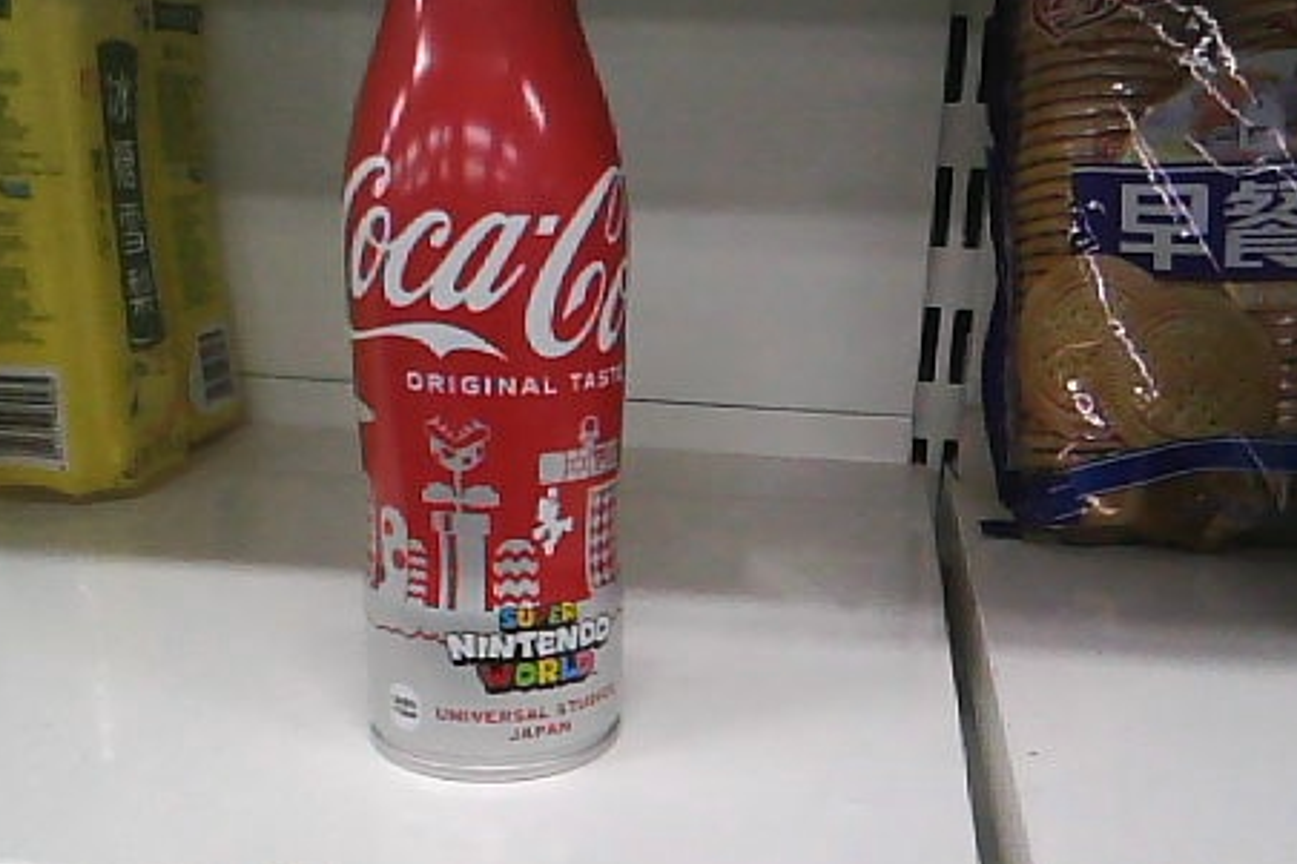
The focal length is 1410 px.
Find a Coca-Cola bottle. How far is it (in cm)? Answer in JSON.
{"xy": [483, 159], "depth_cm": 23.9}
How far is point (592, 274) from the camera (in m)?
0.254
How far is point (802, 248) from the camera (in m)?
0.524
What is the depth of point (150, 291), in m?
0.464
